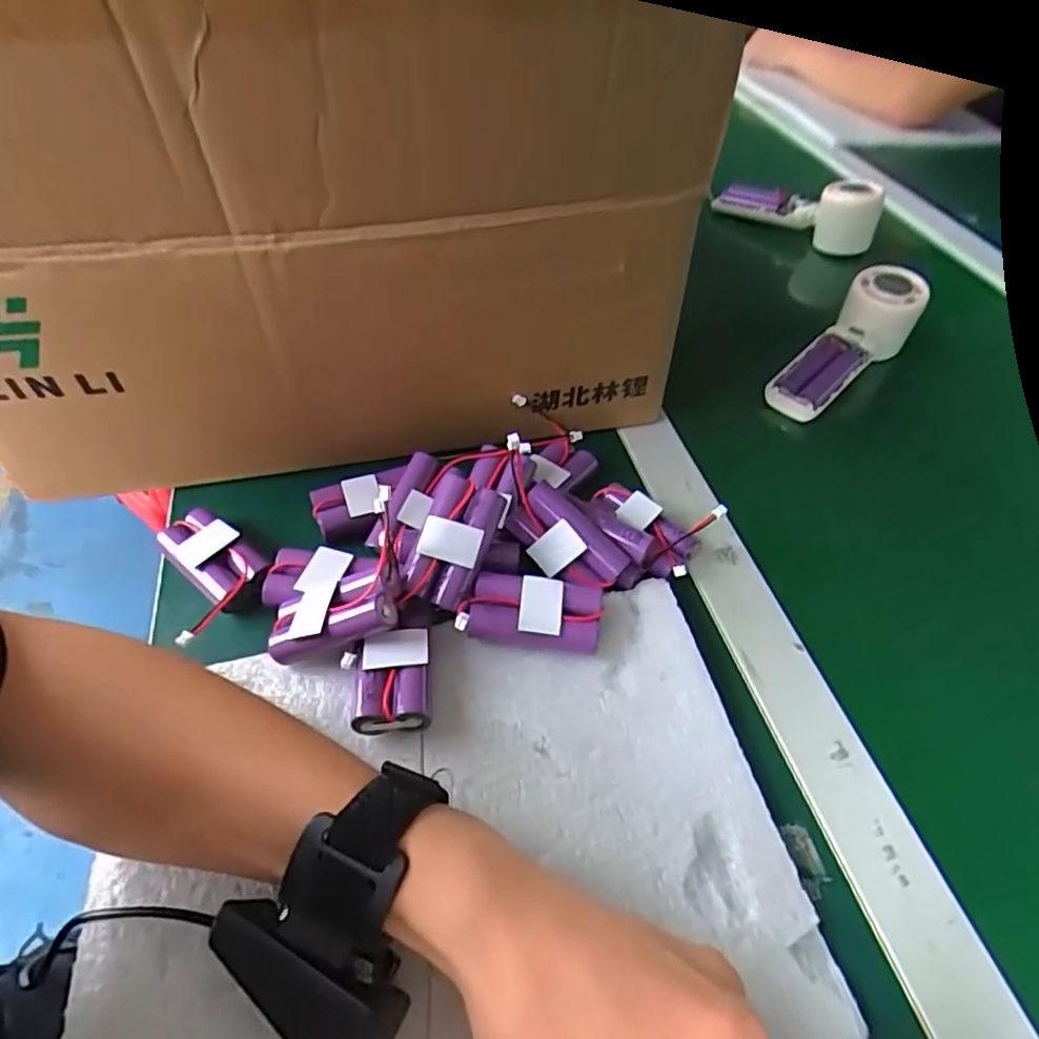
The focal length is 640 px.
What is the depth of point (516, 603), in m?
0.316
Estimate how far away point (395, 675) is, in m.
0.291
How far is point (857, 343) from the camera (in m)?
0.484
